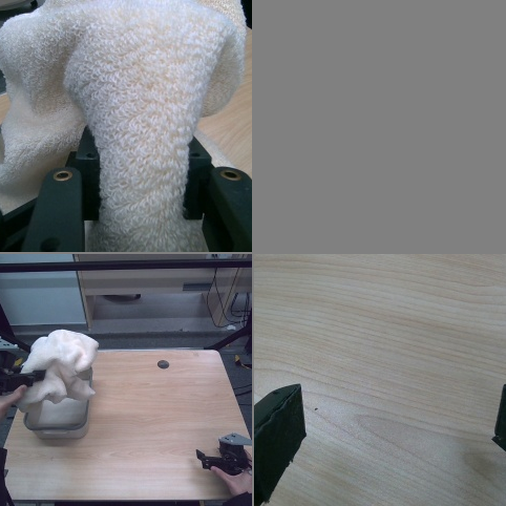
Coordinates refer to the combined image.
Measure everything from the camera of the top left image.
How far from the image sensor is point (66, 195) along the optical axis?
0.203 feet

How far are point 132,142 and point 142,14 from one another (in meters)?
0.05

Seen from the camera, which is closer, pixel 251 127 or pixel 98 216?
pixel 98 216

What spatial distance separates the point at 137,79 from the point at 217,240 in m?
0.06

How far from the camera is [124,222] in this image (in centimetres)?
7.2

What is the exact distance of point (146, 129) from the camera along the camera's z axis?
0.07m

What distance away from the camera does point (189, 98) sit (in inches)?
3.13

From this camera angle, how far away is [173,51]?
3.15 inches

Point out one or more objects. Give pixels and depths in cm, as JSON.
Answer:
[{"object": "towel", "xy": [140, 120], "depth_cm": 7.6}]

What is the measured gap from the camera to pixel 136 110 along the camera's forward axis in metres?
0.08

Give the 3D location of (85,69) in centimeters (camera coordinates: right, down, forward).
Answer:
(-1.5, -2.0, 8.1)

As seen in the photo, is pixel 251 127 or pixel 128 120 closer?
pixel 128 120

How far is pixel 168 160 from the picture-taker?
0.07m

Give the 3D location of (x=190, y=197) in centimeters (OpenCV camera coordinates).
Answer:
(2.2, 2.4, 7.9)

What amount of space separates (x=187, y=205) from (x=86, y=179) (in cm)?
3.5

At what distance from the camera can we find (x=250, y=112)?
50.8 centimetres
